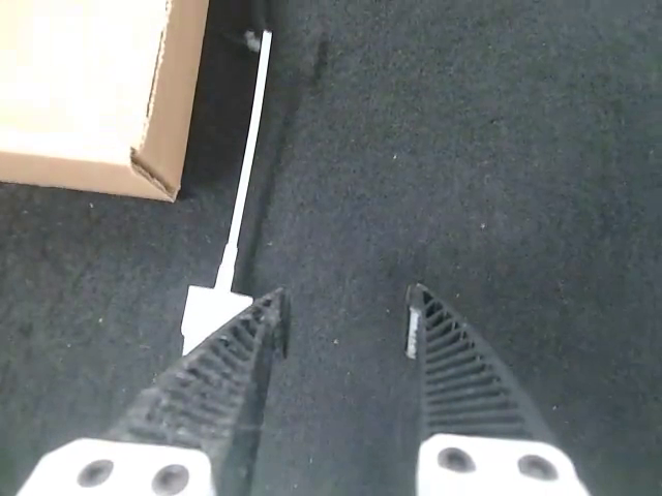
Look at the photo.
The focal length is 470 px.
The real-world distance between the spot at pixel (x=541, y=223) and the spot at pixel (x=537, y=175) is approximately 2.1cm.
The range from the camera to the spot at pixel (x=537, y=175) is 19.7cm.
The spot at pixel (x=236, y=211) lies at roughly 18.9cm from the camera.
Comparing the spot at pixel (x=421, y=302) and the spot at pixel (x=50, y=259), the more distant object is the spot at pixel (x=50, y=259).
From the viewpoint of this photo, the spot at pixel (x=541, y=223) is 19.5cm away.
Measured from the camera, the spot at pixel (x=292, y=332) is 18.4cm away.
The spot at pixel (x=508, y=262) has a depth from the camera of 19.2cm.
